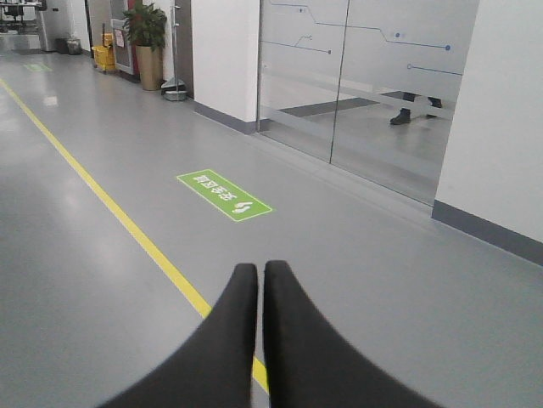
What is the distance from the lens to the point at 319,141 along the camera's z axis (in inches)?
123.48

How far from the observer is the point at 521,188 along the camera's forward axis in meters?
1.912

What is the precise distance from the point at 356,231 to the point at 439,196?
0.507 m

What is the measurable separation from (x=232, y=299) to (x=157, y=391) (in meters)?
0.034

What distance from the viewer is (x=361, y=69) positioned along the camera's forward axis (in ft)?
8.812

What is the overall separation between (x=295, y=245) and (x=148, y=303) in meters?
0.743

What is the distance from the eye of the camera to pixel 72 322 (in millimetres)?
1488

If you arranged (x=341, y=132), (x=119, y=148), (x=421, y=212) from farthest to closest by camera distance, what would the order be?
(x=119, y=148)
(x=341, y=132)
(x=421, y=212)

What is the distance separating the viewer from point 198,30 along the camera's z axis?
3.929 meters

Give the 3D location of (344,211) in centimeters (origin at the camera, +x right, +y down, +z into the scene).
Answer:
(47.0, 14.8, 237.1)

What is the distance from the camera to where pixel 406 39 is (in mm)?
2387

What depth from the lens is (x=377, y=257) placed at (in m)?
1.945

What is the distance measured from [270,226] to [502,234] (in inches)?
44.14

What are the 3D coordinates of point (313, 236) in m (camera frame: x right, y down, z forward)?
(0.259, 0.259, 2.100)

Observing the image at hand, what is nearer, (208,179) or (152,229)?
(152,229)

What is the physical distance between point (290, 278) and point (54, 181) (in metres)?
2.797

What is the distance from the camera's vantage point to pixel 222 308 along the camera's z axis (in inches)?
3.57

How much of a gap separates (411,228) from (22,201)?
2117 millimetres

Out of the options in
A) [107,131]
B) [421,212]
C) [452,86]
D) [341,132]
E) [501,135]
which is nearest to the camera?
[501,135]

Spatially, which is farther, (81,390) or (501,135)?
(501,135)

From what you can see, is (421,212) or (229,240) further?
(421,212)

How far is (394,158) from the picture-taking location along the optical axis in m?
2.611

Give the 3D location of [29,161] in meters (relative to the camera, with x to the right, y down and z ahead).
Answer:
(-1.583, -0.158, 2.881)
